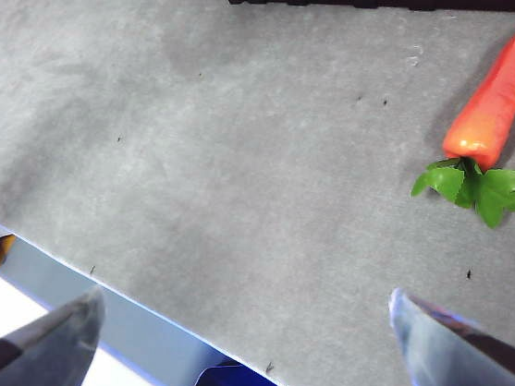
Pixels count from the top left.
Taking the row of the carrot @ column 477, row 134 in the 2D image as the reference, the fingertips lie below it.
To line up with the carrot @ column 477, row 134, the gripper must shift right.
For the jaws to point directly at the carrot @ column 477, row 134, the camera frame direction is up.
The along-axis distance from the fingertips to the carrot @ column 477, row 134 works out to 177 mm.
